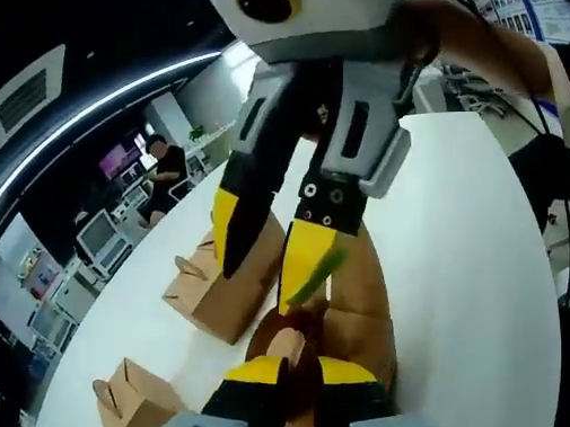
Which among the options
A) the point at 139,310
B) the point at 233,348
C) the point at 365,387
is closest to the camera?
the point at 365,387

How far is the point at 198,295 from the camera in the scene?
0.250m

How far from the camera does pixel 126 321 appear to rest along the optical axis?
44.0 centimetres

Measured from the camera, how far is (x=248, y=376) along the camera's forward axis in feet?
0.257

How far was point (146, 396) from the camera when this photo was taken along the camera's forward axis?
6.37 inches

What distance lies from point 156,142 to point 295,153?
6.968 ft

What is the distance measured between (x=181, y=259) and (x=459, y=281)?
331mm

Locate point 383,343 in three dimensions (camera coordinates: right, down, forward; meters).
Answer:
(0.063, 0.081, 0.127)

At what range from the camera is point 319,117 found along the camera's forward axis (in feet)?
0.457

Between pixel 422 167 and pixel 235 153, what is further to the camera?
pixel 422 167

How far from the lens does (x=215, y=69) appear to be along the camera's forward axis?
4719 mm

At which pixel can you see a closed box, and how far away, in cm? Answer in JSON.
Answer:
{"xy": [226, 286], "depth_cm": 27.3}

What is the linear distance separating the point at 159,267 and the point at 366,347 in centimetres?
59.7

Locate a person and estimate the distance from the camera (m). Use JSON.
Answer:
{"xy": [166, 174], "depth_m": 2.192}

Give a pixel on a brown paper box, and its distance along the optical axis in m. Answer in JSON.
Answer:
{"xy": [365, 297], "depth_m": 0.142}

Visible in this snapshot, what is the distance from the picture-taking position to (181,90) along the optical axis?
524.4cm

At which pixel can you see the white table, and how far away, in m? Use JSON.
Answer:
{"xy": [457, 252], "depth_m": 0.230}

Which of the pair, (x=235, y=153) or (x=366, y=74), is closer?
(x=366, y=74)

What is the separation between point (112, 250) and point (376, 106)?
267.8 cm

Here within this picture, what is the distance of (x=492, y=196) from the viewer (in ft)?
0.866

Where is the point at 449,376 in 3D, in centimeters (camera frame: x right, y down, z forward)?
(14.4, 13.5, 13.2)
